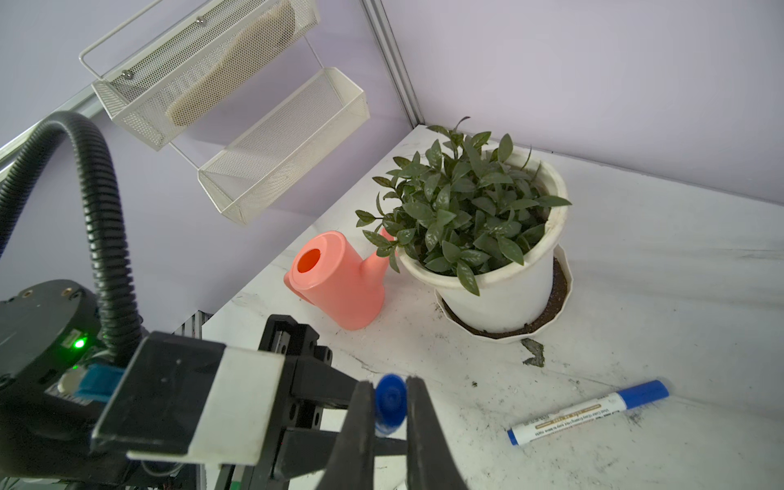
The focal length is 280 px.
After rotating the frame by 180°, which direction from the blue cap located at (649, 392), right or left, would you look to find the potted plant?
right
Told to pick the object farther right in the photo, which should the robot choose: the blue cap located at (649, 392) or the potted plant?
the blue cap
